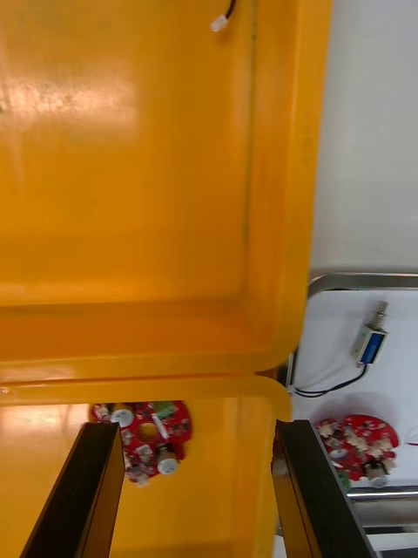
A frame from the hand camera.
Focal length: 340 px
What is the depth value of the spot at pixel column 399, row 180, in centimeters?
=> 24.4 centimeters.
What is the depth value of the spot at pixel column 385, row 245, in centimeters?
=> 25.9 centimeters.
What is the depth value of the spot at pixel column 276, row 256, in centimeters?
=> 19.2 centimeters.
What is the depth value of the spot at pixel column 144, row 364, in centimeters?
=> 19.8 centimeters.
What is the depth value of the spot at pixel column 374, row 309, in centimeters?
=> 27.3 centimeters.
What is the depth value of the spot at pixel column 174, row 140, in centimeters?
=> 22.2 centimeters.
